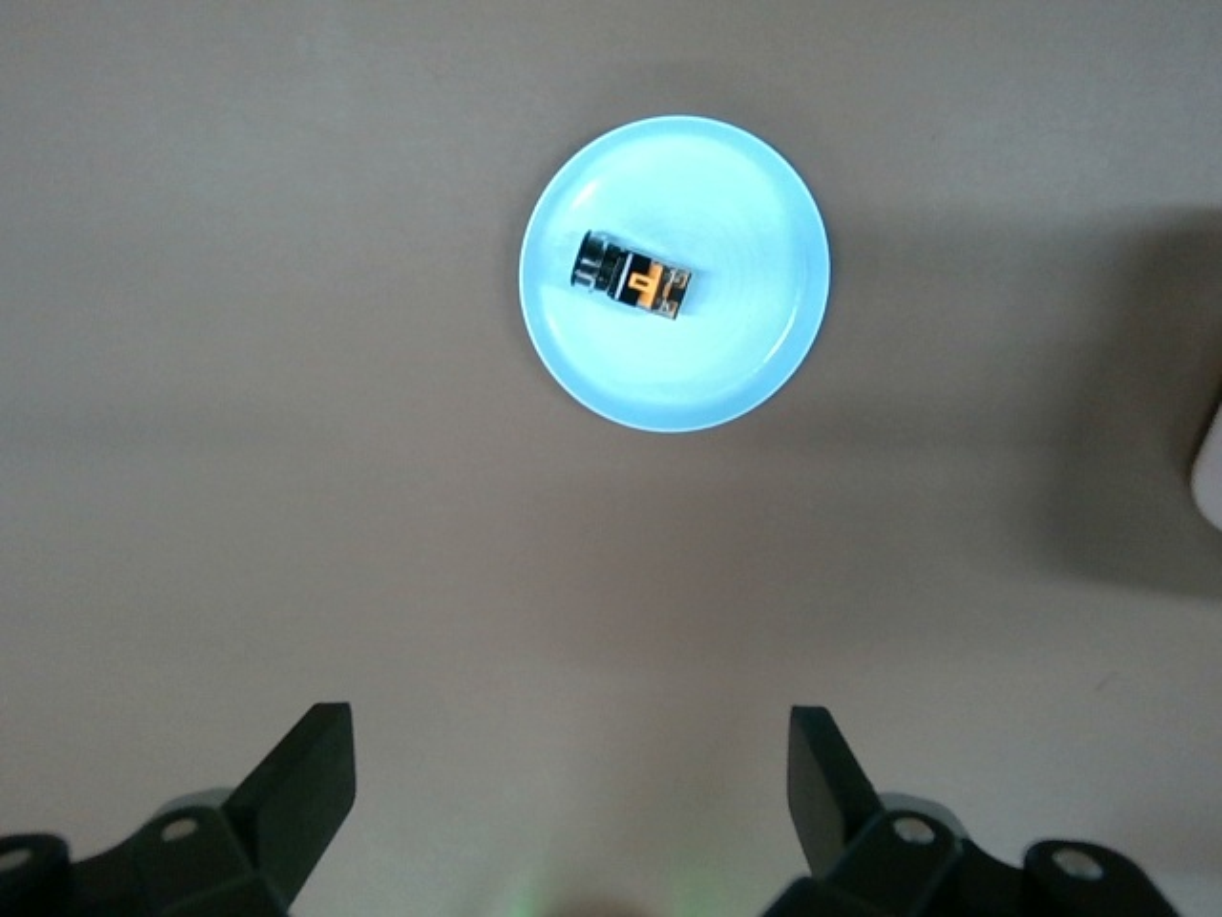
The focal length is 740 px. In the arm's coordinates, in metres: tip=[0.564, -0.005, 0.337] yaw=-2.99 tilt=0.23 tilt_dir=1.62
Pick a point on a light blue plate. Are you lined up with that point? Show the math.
Light blue plate: pixel (694, 191)
Where the gripper would land: (611, 403)
Offset right in the picture: about 0.053 m
Offset up in the picture: about 0.127 m
Picture right, in the arm's axes = (cos(yaw), sin(yaw)) = (cos(-2.99), sin(-2.99)) = (-0.989, -0.151)
Picture up, in the arm's axes = (-sin(yaw), cos(yaw)) = (0.151, -0.989)
Move = offset right * picture right + offset up * picture up = 0.053 * (-0.989, -0.151) + 0.127 * (0.151, -0.989) = (-0.033, -0.134) m
Goal = tip + move = (0.564, -0.005) + (-0.033, -0.134) = (0.531, -0.139) m
Distance to move = sqrt((-0.033)^2 + (-0.134)^2) = 0.138 m
Lined up (within 0.02 m)? 0.138 >= 0.02, so no
